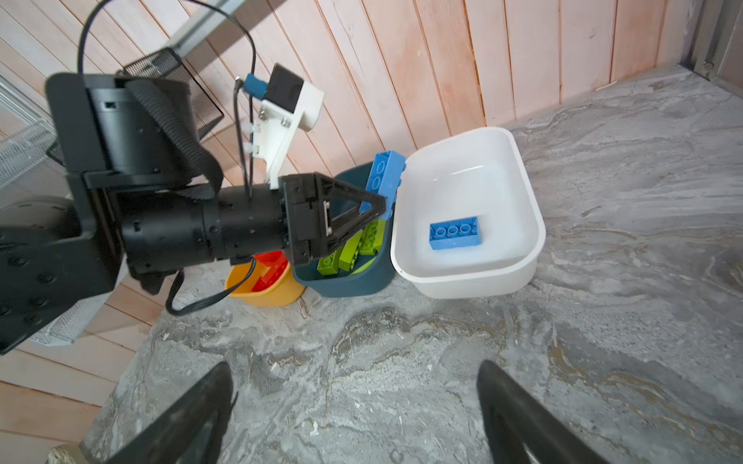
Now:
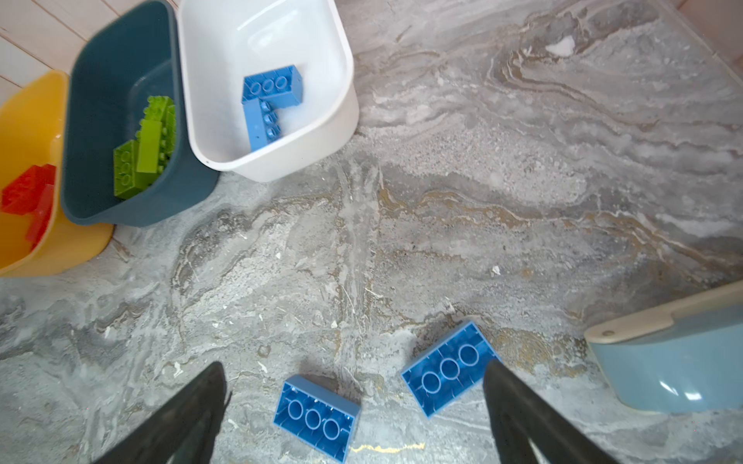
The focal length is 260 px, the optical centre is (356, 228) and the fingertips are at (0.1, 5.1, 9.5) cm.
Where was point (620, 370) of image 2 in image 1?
out of view
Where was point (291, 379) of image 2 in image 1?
out of view
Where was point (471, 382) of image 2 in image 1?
out of view
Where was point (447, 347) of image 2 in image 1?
out of view
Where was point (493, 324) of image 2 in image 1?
out of view
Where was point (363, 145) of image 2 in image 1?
[536, 297]
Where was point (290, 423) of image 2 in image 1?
out of view
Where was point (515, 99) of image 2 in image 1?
out of view
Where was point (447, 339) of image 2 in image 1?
out of view
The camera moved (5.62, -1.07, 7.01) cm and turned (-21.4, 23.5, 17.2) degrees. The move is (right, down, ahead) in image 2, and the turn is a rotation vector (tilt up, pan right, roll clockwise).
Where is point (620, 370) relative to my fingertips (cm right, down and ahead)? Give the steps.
Same point in image 1: out of view, so can't triangulate
Depth: about 15.3 cm
Right of the camera: about 15.6 cm
Down from the camera: about 7.8 cm
From the fingertips = (right, down, depth) - fingertips = (15.6, 7.8, 15.3) - (0.1, 5.1, 9.5) = (15.5, 2.7, 5.8) cm
Between the fingers? no
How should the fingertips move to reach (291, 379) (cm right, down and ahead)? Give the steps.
Same point in image 1: out of view, so can't triangulate
Depth: about 22.5 cm
Right of the camera: about -5.6 cm
Down from the camera: about 12.2 cm
From the fingertips = (right, down, depth) - fingertips = (-5.6, 12.2, 22.5) - (0.1, 5.1, 9.5) = (-5.7, 7.1, 13.0) cm
Between the fingers? no
